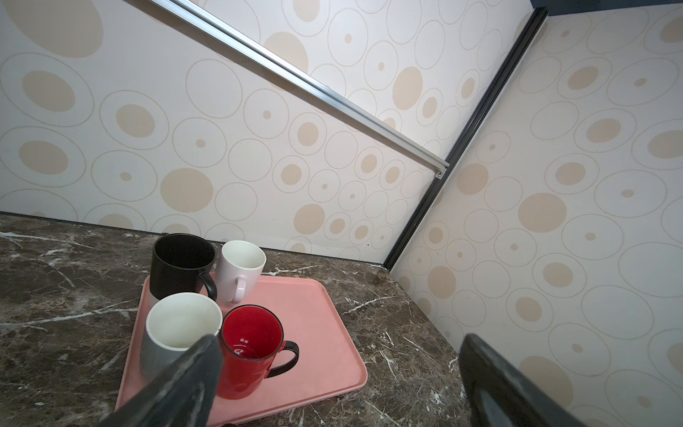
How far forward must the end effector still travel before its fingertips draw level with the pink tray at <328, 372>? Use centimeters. 20.7
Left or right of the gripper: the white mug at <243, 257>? left
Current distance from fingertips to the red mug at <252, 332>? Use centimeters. 34.5
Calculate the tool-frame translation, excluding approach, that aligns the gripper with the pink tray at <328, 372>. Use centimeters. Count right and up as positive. (-1.8, -35.8)
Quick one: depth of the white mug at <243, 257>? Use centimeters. 47.3
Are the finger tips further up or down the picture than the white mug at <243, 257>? down
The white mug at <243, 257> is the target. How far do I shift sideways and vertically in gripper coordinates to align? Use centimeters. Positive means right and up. (-18.9, -19.8)
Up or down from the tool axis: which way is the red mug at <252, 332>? down
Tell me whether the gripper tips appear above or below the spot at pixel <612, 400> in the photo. above
